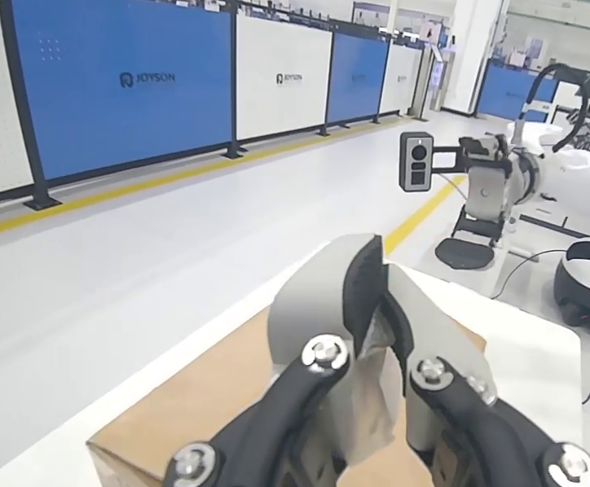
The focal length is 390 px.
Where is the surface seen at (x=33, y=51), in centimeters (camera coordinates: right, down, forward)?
(-121.5, -89.5, 208.4)

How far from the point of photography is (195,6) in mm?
2658

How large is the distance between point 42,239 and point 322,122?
2.857 m

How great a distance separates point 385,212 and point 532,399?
2226 mm

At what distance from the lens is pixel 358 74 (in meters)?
4.403

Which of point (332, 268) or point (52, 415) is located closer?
point (332, 268)

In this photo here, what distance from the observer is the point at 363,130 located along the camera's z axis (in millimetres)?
4734

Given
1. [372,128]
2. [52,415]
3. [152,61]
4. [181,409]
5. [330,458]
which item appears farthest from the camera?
[372,128]

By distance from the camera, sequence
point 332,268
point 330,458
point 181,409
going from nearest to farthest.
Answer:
point 330,458
point 332,268
point 181,409

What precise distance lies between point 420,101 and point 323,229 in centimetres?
408.0

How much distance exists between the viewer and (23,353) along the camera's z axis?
141.1cm

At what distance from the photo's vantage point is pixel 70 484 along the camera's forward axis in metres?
0.431

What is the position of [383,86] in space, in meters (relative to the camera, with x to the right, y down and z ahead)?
(1.105, -1.999, 4.921)

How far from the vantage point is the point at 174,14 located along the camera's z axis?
101.20 inches

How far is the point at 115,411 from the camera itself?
19.93 inches

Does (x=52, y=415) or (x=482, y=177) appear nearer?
(x=482, y=177)

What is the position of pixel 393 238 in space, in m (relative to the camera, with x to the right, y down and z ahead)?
(0.602, -0.037, 2.363)

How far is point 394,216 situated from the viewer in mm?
2664

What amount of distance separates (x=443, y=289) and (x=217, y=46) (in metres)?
2.682

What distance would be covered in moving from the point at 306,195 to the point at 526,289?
158.5cm

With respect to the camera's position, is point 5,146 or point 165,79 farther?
point 165,79

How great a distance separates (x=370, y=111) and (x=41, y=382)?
4.455m

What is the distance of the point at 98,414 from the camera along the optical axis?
19.86 inches
